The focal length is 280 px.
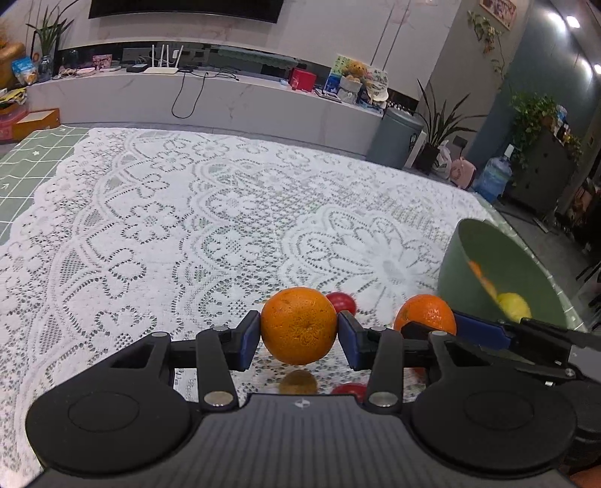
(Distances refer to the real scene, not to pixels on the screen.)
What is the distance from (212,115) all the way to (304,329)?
5.381 ft

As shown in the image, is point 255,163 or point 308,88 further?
point 308,88

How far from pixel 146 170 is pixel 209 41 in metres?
1.591

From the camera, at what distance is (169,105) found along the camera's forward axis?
1337 millimetres

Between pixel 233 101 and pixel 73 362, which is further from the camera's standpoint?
pixel 233 101

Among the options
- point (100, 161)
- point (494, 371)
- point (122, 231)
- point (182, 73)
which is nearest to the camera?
point (494, 371)

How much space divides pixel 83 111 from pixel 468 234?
1.971 meters

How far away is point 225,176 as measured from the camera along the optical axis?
366mm

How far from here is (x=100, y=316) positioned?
17.5 cm

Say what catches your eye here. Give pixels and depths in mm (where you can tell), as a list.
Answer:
- lace-covered table (158, 233)
- orange (299, 326): 136 mm

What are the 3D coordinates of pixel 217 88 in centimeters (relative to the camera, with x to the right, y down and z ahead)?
(-47.8, -91.6, 134.5)

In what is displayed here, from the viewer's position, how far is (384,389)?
0.213 ft

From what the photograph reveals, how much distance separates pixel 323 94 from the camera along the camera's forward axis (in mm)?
1576

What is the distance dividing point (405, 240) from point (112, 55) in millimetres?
2088

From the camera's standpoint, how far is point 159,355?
79mm

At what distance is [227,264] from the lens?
0.255 m

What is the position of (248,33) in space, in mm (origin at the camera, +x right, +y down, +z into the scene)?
(-330, -1343, 1331)

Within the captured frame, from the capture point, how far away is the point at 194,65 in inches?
54.99
